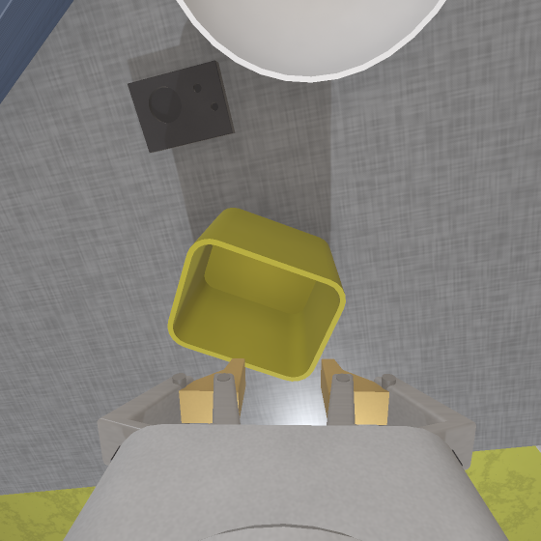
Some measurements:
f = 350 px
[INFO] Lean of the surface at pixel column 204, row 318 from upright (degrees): 0°
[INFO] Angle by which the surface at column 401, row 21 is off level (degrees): 56°
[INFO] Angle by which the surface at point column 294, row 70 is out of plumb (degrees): 26°
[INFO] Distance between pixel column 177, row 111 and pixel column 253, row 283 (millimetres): 140 millimeters
